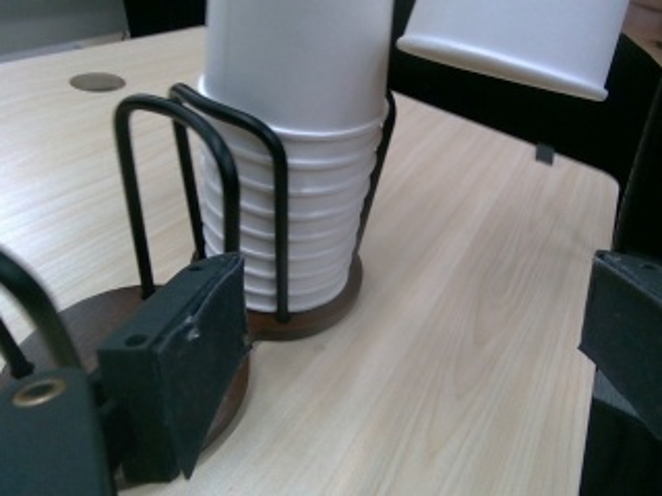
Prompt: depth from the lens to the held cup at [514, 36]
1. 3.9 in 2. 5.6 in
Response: 2

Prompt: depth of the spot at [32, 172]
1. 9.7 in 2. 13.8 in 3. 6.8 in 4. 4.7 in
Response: 2

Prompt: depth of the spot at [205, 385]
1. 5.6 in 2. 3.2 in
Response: 2

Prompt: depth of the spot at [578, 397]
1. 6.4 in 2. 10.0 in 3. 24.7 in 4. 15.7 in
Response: 2

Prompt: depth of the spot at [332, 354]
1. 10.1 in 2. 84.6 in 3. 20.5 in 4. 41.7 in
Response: 1

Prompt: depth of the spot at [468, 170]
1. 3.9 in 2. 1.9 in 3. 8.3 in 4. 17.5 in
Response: 4

